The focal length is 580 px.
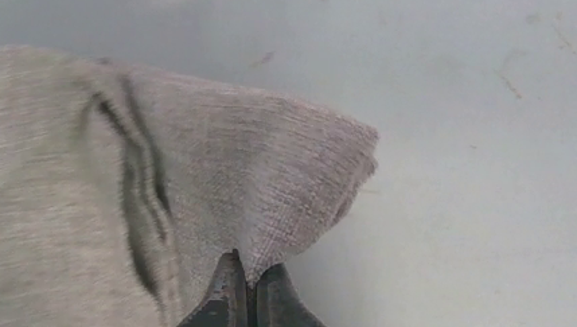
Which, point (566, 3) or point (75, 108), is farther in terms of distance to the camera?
point (566, 3)

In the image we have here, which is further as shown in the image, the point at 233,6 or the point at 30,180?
the point at 233,6

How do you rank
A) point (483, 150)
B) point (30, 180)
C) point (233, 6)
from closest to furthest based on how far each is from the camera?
point (30, 180) < point (233, 6) < point (483, 150)

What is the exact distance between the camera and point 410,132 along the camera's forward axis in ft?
0.734

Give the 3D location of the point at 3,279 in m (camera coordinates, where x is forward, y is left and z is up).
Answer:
(0.180, 0.092, -0.037)

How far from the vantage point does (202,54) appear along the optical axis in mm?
203

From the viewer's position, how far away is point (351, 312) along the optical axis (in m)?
0.225

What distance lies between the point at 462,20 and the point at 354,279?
0.106 m

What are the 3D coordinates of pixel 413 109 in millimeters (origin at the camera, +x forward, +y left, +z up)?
(223, -47, 20)

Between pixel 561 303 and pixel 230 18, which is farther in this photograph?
pixel 561 303

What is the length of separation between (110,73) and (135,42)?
0.056 ft

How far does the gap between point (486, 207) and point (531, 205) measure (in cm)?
2.1

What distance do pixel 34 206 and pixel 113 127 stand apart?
0.118 feet

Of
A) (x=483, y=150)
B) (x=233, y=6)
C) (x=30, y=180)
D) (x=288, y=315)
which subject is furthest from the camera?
(x=483, y=150)

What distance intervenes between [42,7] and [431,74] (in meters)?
0.140

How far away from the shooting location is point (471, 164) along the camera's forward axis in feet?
0.758

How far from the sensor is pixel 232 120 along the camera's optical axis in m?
0.157

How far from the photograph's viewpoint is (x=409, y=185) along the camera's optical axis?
0.226 m

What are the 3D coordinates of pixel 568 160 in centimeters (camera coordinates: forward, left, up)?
(24.1, -11.3, 0.1)

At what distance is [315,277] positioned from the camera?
220 mm

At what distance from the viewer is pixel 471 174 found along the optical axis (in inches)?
9.11

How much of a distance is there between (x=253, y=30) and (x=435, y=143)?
0.266 feet

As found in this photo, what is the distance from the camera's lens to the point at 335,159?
14.0 cm
